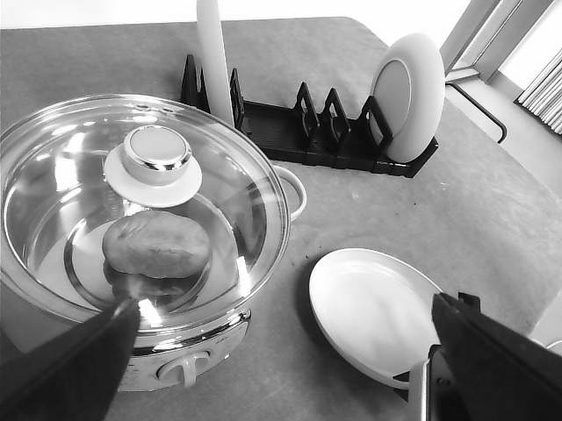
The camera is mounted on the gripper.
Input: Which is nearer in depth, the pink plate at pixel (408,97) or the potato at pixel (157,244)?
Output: the potato
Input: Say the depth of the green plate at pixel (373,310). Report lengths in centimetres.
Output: about 50.3 centimetres
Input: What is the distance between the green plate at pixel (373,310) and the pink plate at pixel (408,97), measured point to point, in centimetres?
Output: about 31.3 centimetres
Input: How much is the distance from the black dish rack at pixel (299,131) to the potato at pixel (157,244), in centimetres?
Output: about 38.2 centimetres
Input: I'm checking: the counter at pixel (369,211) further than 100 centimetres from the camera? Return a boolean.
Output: false
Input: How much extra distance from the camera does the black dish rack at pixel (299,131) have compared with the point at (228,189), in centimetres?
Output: about 24.3 centimetres
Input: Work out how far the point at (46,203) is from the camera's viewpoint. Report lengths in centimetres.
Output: about 36.6 centimetres
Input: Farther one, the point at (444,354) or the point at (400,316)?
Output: the point at (400,316)
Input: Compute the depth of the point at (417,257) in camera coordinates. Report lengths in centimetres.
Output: about 59.7 centimetres
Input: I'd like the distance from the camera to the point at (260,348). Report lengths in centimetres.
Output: about 42.7 centimetres
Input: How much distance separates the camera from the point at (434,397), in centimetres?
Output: about 24.3 centimetres
